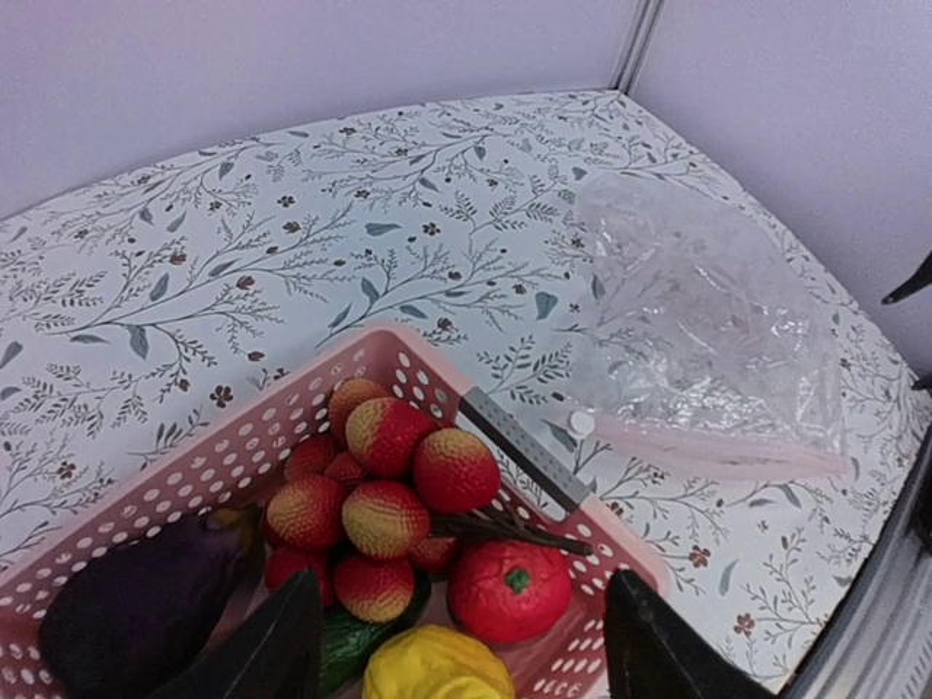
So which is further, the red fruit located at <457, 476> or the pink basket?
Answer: The pink basket.
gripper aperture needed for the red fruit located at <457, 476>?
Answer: 4 centimetres.
